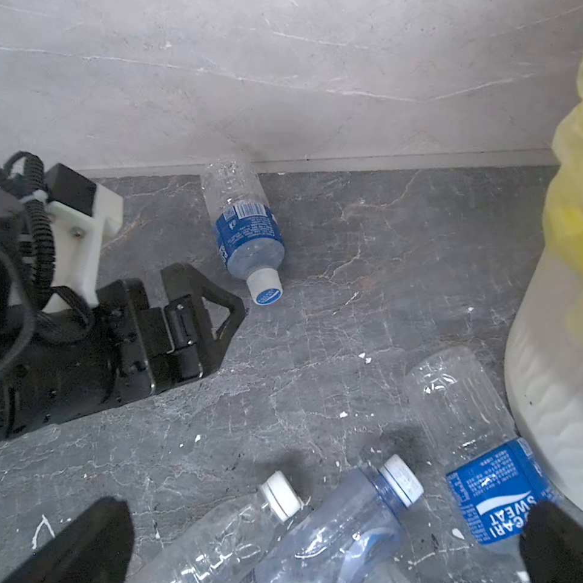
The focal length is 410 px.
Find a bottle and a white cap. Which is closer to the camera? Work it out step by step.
Bottle: pixel (249, 237), depth ≈ 38.6 cm
White cap: pixel (398, 474), depth ≈ 30.0 cm
Compare the depths: 30.0 < 38.6
Closer to the camera: white cap
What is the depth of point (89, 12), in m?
0.39
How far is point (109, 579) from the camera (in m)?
0.08
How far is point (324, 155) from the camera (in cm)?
49.7
